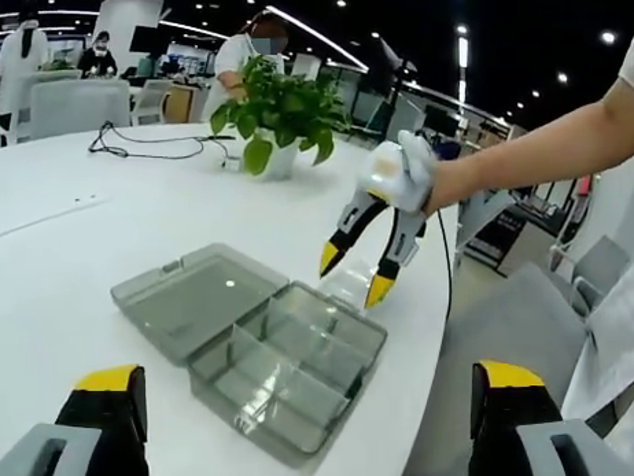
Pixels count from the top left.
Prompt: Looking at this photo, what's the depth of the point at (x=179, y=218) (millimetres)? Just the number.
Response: 441

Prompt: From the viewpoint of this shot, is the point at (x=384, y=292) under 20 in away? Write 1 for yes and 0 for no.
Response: 1

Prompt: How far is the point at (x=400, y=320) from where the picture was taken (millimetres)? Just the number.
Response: 381

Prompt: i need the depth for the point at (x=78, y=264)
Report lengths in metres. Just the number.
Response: 0.272

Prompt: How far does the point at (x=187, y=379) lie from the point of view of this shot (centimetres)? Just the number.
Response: 21.4

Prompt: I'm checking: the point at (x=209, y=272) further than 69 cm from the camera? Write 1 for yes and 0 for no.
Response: 0

